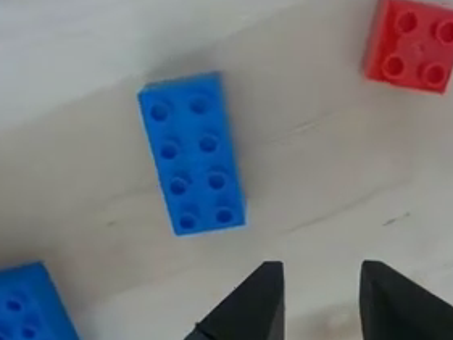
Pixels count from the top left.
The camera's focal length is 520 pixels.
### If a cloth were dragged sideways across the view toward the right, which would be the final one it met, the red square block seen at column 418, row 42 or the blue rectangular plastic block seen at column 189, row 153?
The red square block

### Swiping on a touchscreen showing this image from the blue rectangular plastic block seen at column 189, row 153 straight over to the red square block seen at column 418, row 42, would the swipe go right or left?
Right

